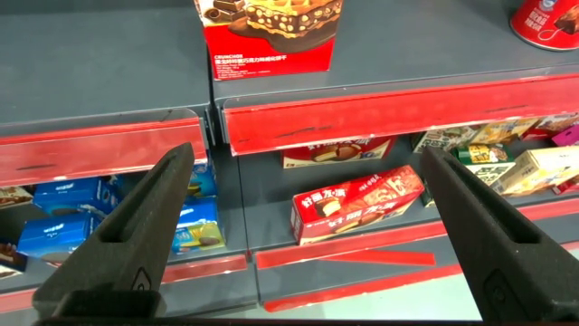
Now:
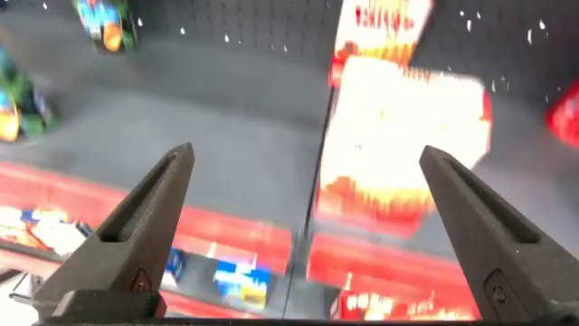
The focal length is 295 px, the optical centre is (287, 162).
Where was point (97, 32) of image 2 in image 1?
out of view
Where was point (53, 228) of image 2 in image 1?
out of view
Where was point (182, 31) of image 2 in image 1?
out of view
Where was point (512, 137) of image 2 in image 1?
out of view
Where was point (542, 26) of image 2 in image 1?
out of view
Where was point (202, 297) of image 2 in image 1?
hidden
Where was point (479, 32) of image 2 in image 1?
out of view
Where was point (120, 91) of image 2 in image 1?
out of view
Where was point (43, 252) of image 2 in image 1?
out of view
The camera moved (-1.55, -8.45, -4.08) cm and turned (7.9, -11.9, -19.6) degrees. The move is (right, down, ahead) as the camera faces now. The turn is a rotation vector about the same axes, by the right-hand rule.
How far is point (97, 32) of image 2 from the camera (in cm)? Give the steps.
In image 1: out of view, so can't triangulate
Depth by eye ≈ 41.2 cm
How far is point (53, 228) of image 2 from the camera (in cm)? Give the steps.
In image 1: out of view, so can't triangulate
Depth by eye ≈ 51.6 cm
